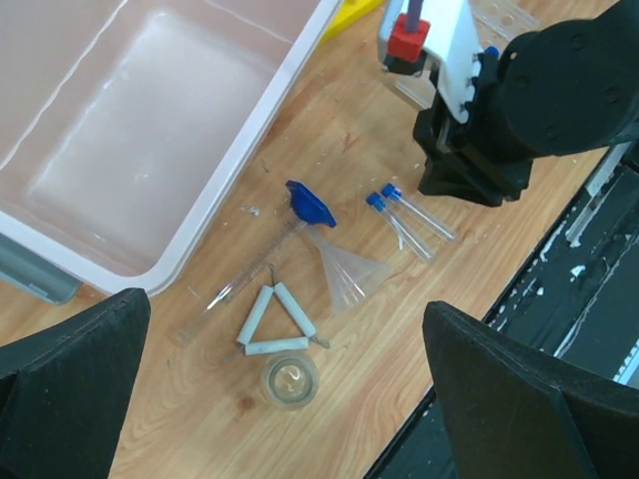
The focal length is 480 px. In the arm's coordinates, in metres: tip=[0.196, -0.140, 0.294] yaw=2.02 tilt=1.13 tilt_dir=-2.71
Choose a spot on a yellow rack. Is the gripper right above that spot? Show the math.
Yellow rack: at (361, 0)
Going straight down, the gripper lands at: (274, 347)
Error right in the image ~ 0.080 m
Error up in the image ~ 0.351 m
Image right, in the arm's axes = (cos(yaw), sin(yaw)) = (cos(2.02), sin(2.02)) = (-0.434, 0.901)
Image up, in the arm's axes = (-sin(yaw), cos(yaw)) = (-0.901, -0.434)
Move = error right * image right + error up * image up = 0.080 * (-0.434, 0.901) + 0.351 * (-0.901, -0.434) = (-0.351, -0.080) m
Target = tip + move = (0.196, -0.140) + (-0.351, -0.080) = (-0.155, -0.220) m
Length of the move = sqrt((-0.351)**2 + (-0.080)**2) = 0.360 m
Lined up (within 0.02 m)? 0.360 >= 0.02, so no
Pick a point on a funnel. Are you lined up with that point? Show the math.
Funnel: at (357, 273)
Going straight down, the gripper lands at: (274, 347)
Error right in the image ~ 0.075 m
Error up in the image ~ 0.069 m
Image right, in the arm's axes = (cos(yaw), sin(yaw)) = (cos(2.02), sin(2.02)) = (-0.434, 0.901)
Image up, in the arm's axes = (-sin(yaw), cos(yaw)) = (-0.901, -0.434)
Move = error right * image right + error up * image up = 0.075 * (-0.434, 0.901) + 0.069 * (-0.901, -0.434) = (-0.095, 0.038) m
Target = tip + move = (0.196, -0.140) + (-0.095, 0.038) = (0.101, -0.102) m
Length of the move = sqrt((-0.095)**2 + 0.038**2) = 0.102 m
Lined up (within 0.02 m)? 0.102 >= 0.02, so no
